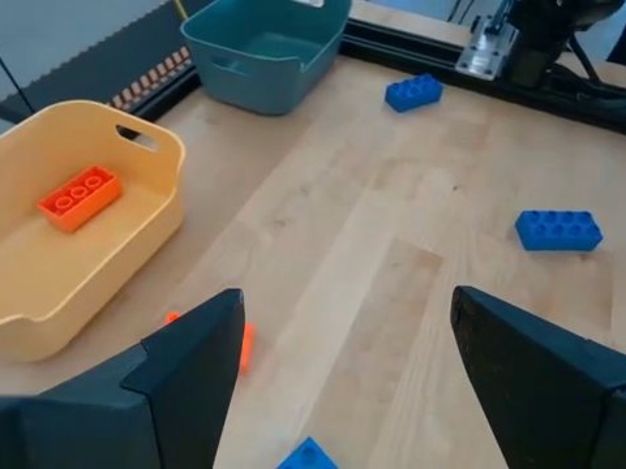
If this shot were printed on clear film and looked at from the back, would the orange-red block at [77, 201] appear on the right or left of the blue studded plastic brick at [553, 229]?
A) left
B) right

B

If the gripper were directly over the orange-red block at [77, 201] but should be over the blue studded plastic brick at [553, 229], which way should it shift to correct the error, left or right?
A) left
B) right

B

